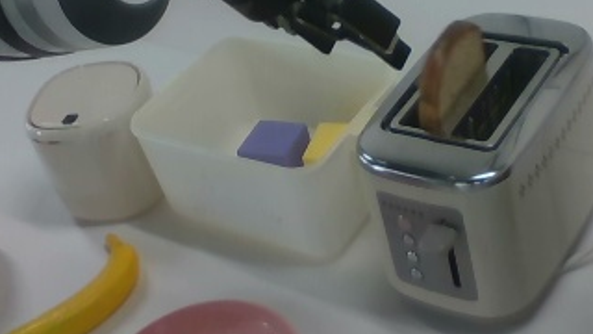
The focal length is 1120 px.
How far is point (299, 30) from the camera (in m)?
0.958
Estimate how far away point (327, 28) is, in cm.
87.4
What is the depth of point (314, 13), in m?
0.867
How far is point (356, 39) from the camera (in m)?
0.877
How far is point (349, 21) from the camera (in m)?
0.837
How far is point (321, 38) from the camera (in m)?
0.969
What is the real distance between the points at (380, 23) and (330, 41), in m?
0.113
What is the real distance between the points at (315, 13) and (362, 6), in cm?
4.1
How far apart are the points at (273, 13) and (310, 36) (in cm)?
11.7
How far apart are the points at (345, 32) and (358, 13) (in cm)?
3.7
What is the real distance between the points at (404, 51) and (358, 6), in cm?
7.9
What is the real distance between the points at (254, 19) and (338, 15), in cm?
6.8
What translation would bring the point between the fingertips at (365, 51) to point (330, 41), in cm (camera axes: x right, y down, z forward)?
-2.9, -0.8, 2.9
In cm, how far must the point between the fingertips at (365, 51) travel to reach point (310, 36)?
5.0
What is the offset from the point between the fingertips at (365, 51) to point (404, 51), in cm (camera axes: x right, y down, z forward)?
2.9, 0.1, -4.8
